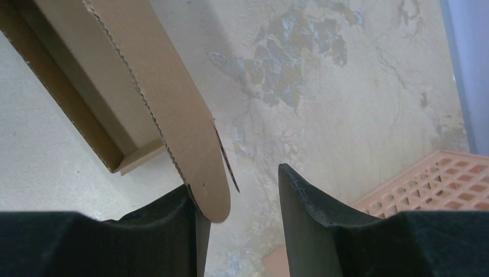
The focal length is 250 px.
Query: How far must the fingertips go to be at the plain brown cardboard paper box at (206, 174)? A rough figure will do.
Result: 0.05 m
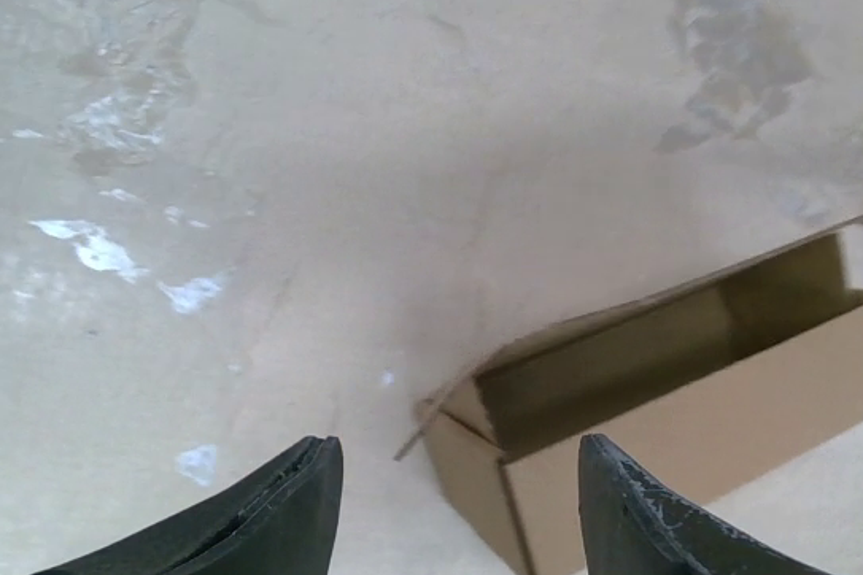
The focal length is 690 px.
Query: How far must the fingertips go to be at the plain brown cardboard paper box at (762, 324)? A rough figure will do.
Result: 0.24 m
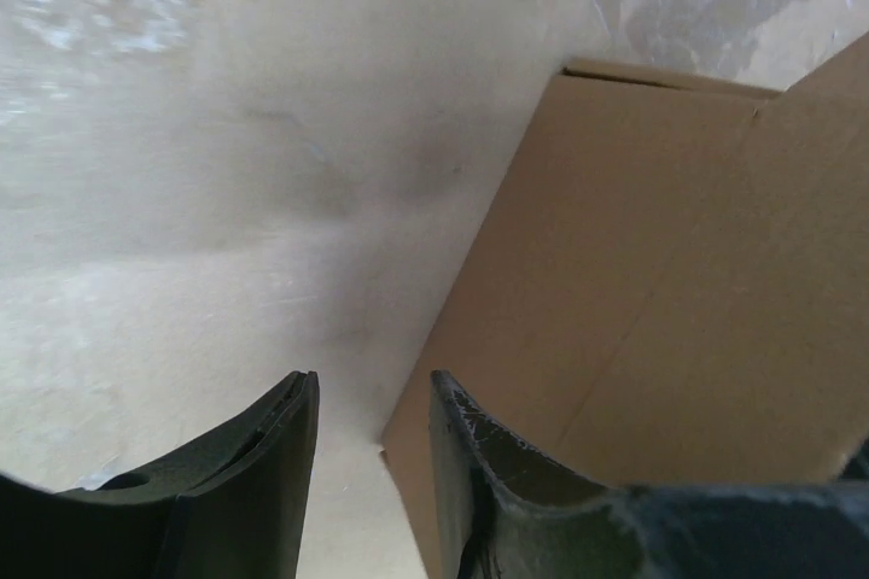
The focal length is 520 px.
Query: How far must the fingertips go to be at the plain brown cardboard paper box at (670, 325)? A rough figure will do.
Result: 0.08 m
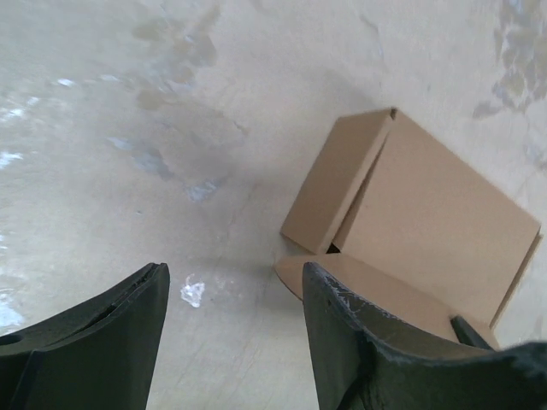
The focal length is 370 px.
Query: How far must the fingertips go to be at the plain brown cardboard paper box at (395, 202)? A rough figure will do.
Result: 0.12 m
